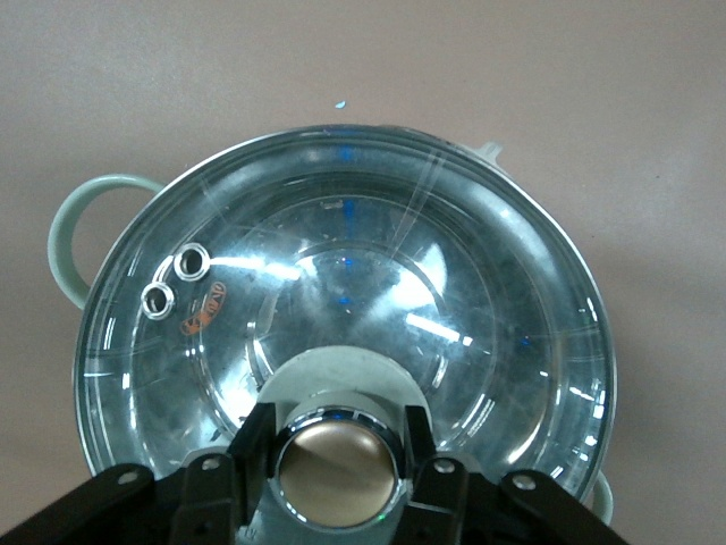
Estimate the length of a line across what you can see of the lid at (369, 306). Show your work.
Physical size: about 22.6 cm
Edges: (91, 293), (605, 318)
Apparent size = sqrt((605 - 91)^2 + (318 - 293)^2) = 515 px
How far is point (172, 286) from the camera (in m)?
0.203
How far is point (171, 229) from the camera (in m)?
0.191
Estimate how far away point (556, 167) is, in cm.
31.5
